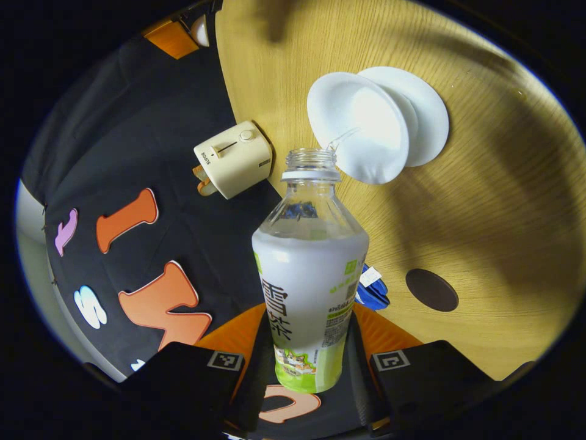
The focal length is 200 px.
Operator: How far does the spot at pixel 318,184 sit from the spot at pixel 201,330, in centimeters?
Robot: roughly 57.0 cm
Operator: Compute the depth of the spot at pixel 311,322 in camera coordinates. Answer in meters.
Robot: roughly 0.082 m
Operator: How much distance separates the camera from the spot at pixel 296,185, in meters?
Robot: roughly 0.090 m
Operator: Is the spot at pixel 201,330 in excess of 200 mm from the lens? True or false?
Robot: true
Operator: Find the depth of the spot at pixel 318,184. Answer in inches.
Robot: roughly 3.5 in
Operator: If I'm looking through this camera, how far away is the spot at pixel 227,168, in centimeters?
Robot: roughly 39.2 cm
